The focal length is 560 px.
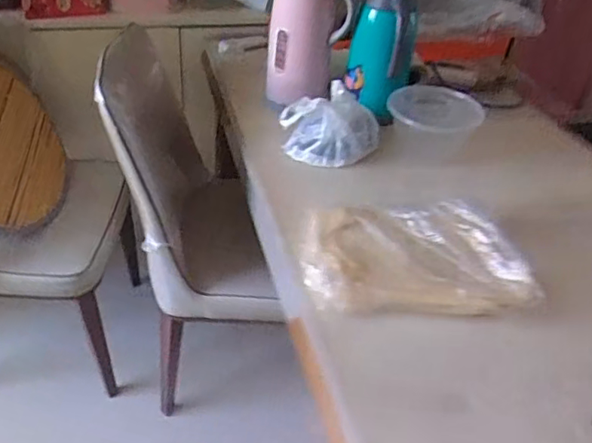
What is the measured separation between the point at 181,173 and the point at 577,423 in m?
1.088

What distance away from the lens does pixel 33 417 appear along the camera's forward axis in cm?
155.8

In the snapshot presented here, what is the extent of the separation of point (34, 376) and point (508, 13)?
164.2 centimetres

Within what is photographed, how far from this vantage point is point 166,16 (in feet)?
5.114

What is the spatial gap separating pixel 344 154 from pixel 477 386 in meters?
0.477

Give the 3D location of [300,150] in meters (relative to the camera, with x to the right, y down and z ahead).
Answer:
(0.008, -0.134, 1.043)

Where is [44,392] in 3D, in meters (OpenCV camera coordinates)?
(-0.730, 0.495, 1.587)

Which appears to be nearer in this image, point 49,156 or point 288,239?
point 288,239

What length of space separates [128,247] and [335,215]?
0.966 metres

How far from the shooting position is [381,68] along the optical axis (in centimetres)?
113.6

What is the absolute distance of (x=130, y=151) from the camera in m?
0.987

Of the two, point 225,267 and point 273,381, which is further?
point 225,267

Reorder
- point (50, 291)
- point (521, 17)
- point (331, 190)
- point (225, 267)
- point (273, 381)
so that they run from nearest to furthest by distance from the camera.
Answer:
point (331, 190), point (50, 291), point (273, 381), point (521, 17), point (225, 267)

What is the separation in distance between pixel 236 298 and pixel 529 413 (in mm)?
643

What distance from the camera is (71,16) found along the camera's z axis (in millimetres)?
1429

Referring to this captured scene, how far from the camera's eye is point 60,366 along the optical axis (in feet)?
5.309

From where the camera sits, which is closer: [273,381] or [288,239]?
[288,239]

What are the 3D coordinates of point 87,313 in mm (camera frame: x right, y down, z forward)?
(-490, 215, 1285)

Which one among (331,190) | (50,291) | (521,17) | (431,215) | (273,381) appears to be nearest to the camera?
(431,215)

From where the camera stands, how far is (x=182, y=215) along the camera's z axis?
1596mm

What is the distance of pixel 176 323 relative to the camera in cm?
124.9

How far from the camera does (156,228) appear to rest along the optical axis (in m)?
1.079

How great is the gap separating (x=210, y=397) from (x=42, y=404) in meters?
0.535
